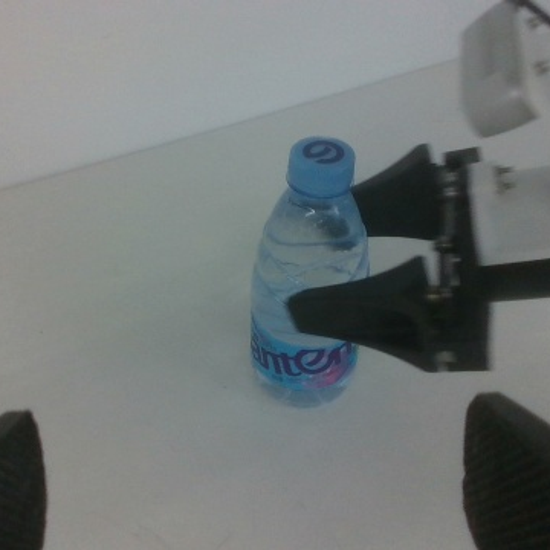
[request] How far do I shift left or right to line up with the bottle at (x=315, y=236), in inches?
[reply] 1.4 in right.
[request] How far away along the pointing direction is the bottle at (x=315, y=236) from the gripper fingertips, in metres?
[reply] 0.228 m.
